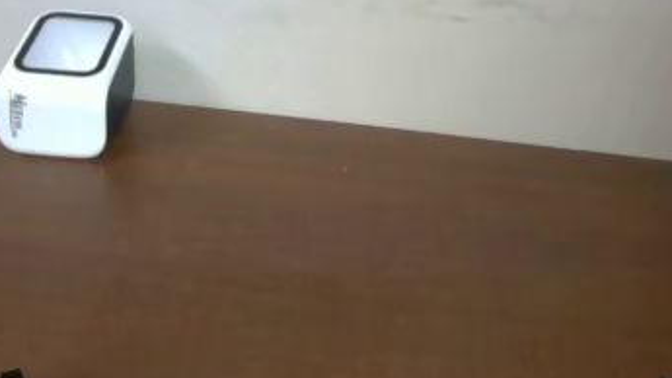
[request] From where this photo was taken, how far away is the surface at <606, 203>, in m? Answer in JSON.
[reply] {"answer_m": 0.540}
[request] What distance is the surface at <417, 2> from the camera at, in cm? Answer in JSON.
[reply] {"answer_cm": 57.6}
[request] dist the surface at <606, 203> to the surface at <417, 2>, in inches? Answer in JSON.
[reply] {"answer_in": 9.5}
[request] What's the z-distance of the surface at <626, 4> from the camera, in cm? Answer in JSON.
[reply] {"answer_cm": 56.4}
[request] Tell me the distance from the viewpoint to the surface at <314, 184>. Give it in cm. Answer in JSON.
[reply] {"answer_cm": 52.2}
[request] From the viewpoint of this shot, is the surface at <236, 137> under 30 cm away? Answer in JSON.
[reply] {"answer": false}
